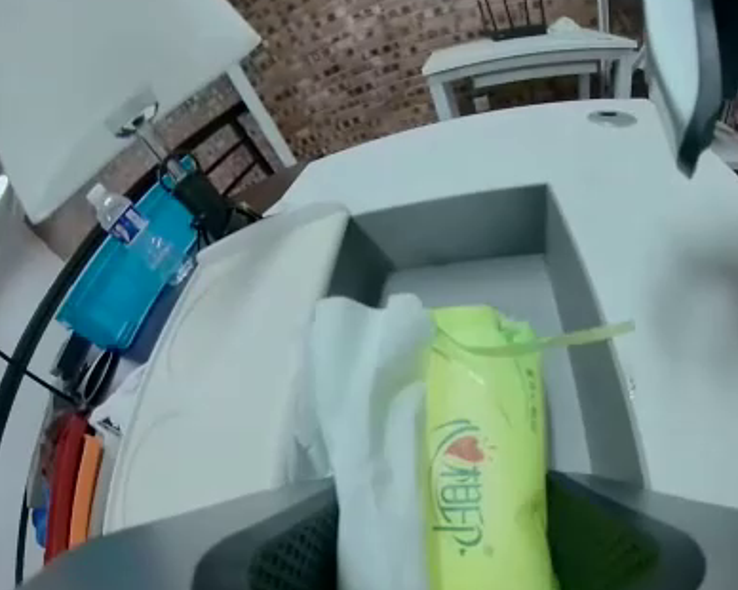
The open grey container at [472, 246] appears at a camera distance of 7.4 inches.
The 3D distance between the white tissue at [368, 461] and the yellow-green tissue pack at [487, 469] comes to 1.6 inches.
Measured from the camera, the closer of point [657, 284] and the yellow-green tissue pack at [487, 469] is the yellow-green tissue pack at [487, 469].
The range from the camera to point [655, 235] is 5.7 inches.
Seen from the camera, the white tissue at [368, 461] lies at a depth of 3.4 inches.
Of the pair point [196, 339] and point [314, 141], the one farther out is point [314, 141].
